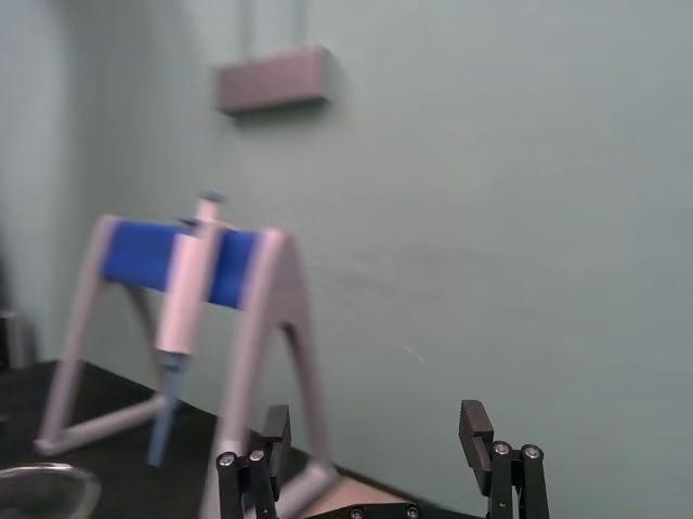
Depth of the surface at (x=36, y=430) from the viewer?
About 53 cm
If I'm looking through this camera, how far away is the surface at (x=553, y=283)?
About 60 cm
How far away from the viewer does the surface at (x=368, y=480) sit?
About 46 cm
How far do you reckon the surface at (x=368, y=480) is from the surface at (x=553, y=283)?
About 37 cm
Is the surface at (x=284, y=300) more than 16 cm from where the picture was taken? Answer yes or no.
Yes
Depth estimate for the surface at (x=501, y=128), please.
About 62 cm
